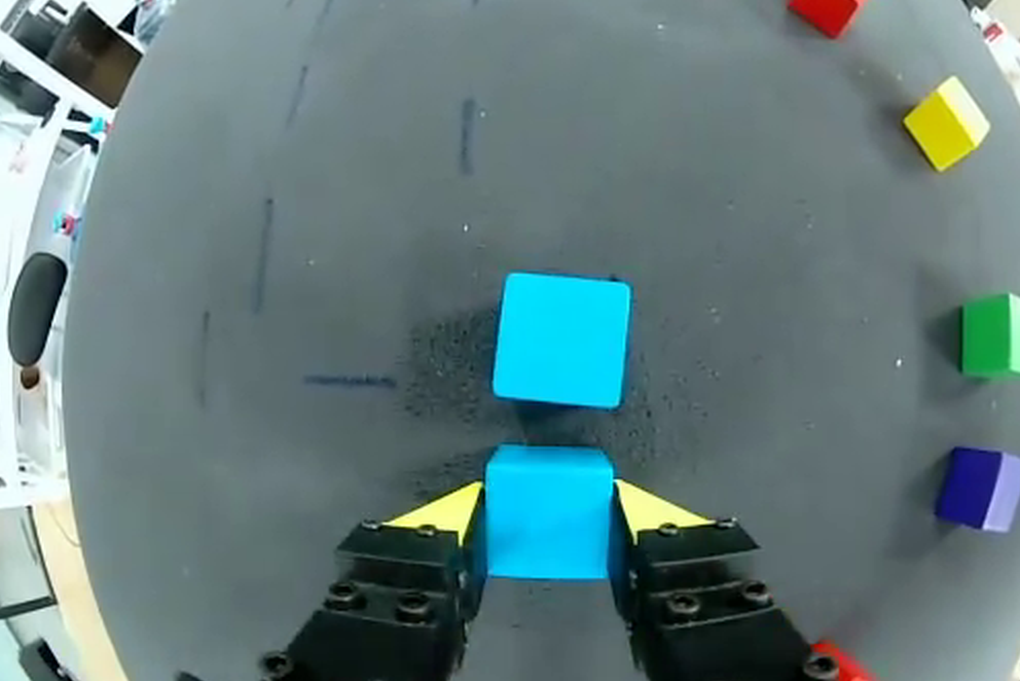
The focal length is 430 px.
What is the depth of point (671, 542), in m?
0.07
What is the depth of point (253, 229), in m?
0.14
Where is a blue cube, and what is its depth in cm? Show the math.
Pixel: (560, 354)
Edges: (497, 333), (626, 346)
Apparent size = √((626 - 497)² + (346 - 333)²) = 130 px
True size ≈ 3.0 cm
Depth = focal length × true size / apparent size = 430 × 3.0 / 130 = 9.9 cm
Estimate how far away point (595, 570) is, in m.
0.09
